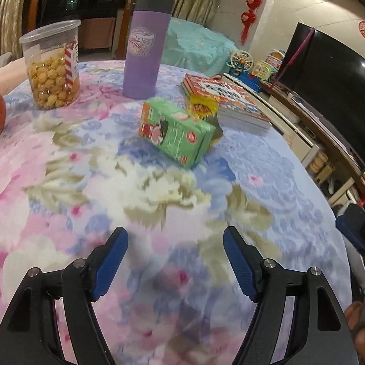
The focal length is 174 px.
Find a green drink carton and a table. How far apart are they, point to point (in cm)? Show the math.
Green drink carton: pixel (175, 135), depth ≈ 17.9 cm
Table: pixel (266, 174), depth ≈ 21.9 cm
Gap across the image ≈ 13.5 cm
Depth gap = 21.9 − 17.9 = 4.0 cm
Total distance = √(gap across the image² + depth gap²) = √(13.5² + 4.0²) = 14.1 cm
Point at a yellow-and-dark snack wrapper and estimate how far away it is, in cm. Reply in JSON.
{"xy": [202, 110], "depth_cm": 21.4}
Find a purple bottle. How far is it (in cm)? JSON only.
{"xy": [144, 48], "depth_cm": 20.3}
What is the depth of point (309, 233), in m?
0.17
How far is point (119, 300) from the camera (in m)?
0.10
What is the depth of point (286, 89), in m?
1.08
